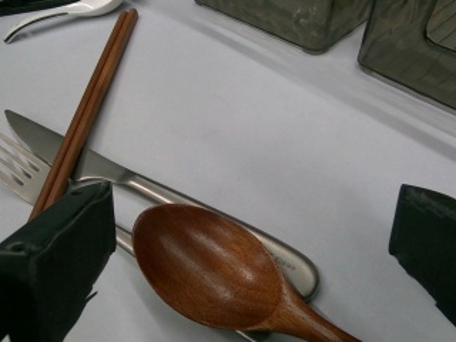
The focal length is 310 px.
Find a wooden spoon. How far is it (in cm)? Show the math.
Position in the image: (208, 268)
Edges: (202, 323), (270, 256)
Size in pixels = √((270 - 202)² + (323 - 256)²) = 95 px
Physical size ≈ 3.6 cm
Depth = focal length × physical size / size in pixels = 310 × 3.6 / 95 = 11.7 cm
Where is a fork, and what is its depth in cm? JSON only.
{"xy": [24, 177], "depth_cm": 18.4}
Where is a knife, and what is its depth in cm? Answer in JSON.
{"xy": [96, 167], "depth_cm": 17.9}
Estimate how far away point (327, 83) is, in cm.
20.1
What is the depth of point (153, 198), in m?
0.163
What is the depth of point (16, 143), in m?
0.207
